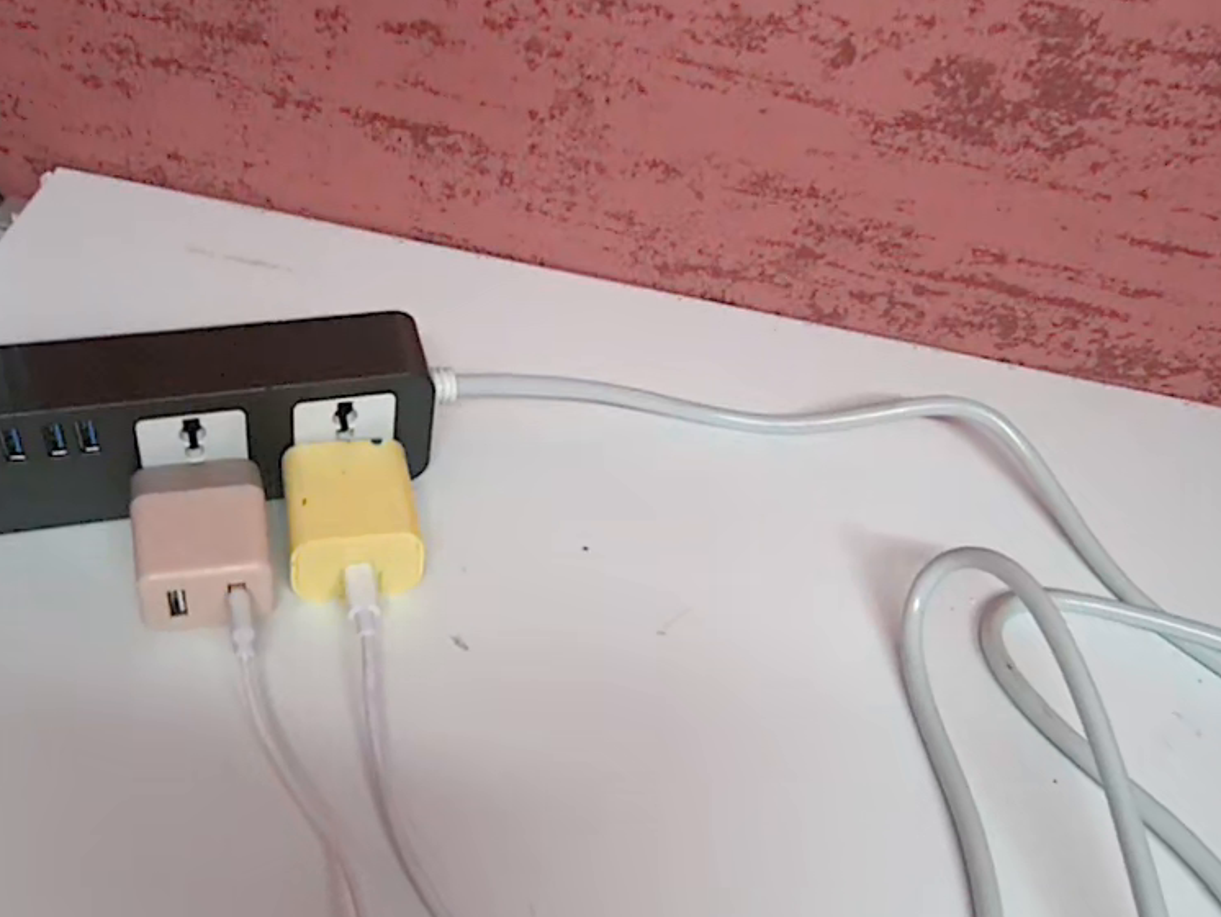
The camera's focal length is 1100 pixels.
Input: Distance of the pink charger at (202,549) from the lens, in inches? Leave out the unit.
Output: 13.3
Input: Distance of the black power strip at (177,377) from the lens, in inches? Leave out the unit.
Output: 13.8
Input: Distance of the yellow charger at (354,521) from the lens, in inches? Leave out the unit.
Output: 13.9
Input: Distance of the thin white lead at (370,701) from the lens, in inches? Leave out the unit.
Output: 13.3
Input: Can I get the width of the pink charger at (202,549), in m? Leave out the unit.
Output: 0.041
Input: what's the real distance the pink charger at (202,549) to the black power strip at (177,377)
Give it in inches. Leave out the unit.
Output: 2.1
